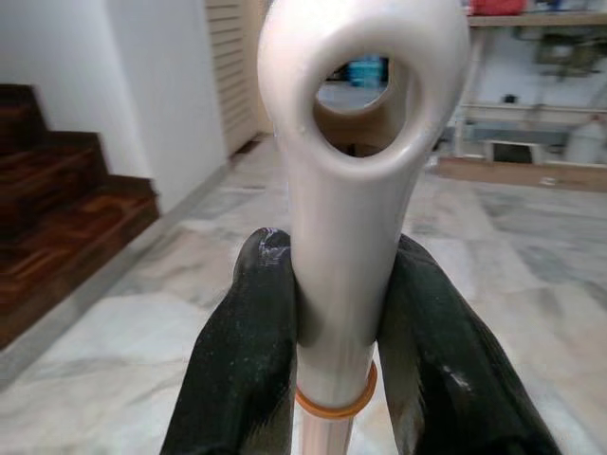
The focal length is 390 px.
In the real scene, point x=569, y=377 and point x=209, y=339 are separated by 113.6cm, point to point.
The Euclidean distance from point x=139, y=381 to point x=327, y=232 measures 104.6cm.
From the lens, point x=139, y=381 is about 94.8cm away.
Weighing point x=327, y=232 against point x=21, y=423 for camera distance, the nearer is point x=327, y=232.
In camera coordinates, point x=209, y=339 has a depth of 6.4cm.
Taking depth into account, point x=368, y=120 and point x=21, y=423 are 114.0cm apart.
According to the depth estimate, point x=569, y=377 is 93.1cm from the camera.
